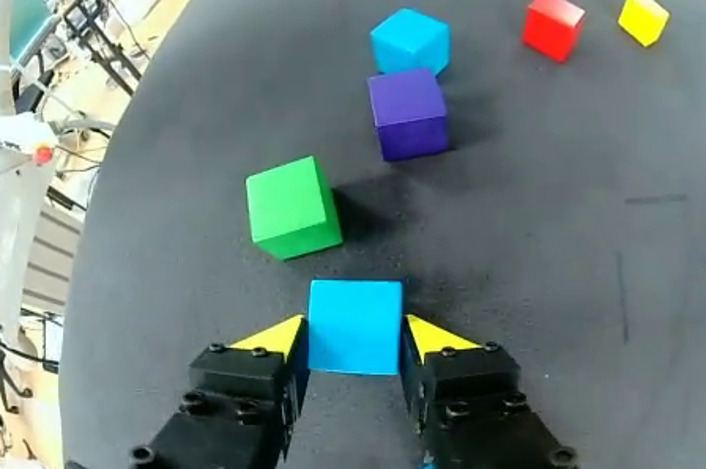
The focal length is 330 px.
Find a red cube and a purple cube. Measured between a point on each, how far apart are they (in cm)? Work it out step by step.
Red cube: at (553, 22), depth ≈ 15.1 cm
Purple cube: at (407, 99), depth ≈ 13.5 cm
Offset in the image plane ≈ 11.0 cm
Depth offset = 15.1 - 13.5 = 1.6 cm
Total distance = √(offset in the image plane² + depth offset²) = √(11.0² + 1.6²) = 11.1 cm
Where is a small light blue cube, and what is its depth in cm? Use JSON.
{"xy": [410, 38], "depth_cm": 15.2}
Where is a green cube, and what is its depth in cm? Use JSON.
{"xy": [290, 203], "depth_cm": 12.3}
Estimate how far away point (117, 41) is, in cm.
186.6
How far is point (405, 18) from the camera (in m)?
0.160
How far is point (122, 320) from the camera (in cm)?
14.5
